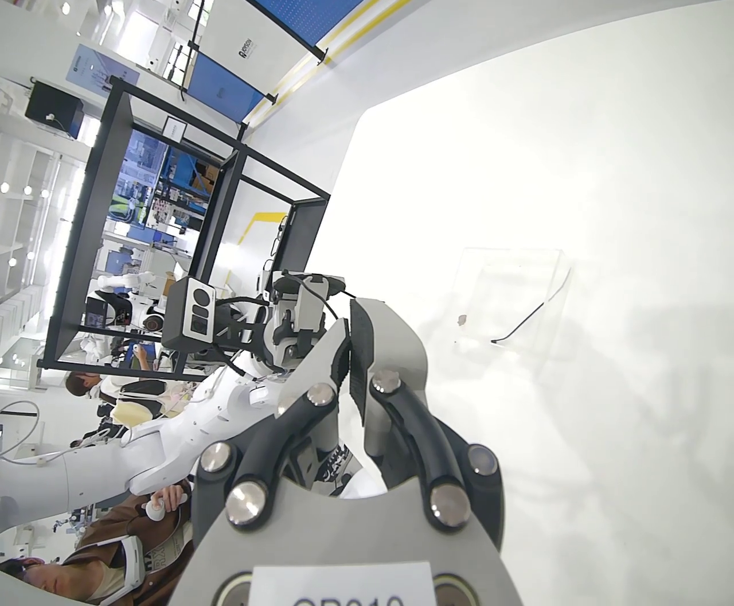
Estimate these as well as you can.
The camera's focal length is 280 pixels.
Compare the depth of point (x=560, y=518) and point (x=118, y=56). Which is farther? point (x=118, y=56)
So how far away from us is point (x=369, y=206) in this picture? around 52.1 cm
How far back from the lens is point (x=561, y=598)? around 19.4 cm
i need the depth for point (x=485, y=357) around 29.2 cm
Tell me how far into the scene point (x=145, y=230) sits, measured from the camera. around 412.6 cm
Estimate the distance from the camera to point (x=269, y=97). around 431.2 cm
